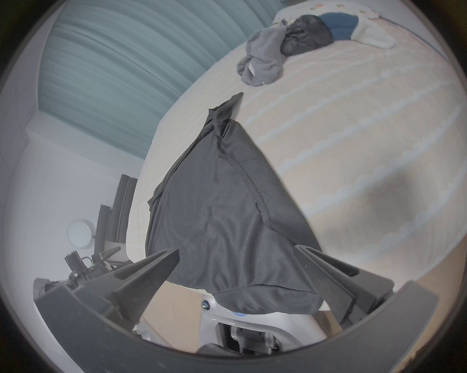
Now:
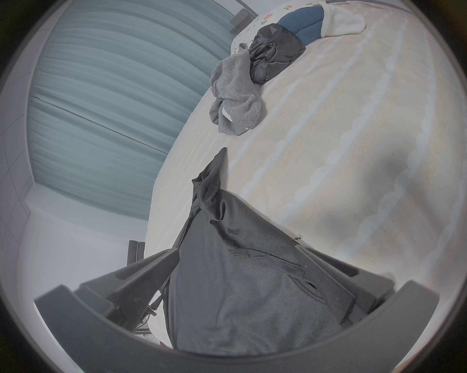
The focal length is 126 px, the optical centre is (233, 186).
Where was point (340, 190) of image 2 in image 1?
[307, 125]
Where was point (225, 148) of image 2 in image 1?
[242, 93]
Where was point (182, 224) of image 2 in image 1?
[187, 146]
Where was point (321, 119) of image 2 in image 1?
[314, 88]
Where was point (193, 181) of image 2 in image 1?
[210, 109]
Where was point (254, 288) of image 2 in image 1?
[236, 179]
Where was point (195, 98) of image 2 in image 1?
[224, 49]
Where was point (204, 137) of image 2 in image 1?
[226, 84]
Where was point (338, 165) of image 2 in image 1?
[312, 113]
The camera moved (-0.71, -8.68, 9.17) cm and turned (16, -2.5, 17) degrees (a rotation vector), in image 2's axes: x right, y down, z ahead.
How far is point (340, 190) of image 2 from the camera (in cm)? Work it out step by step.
Same point in image 1: (307, 125)
Lens distortion: too large to triangulate
Estimated depth ~ 10.7 cm
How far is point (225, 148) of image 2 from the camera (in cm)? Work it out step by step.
Same point in image 1: (242, 93)
Lens distortion: too large to triangulate
Estimated depth ~ 29.3 cm
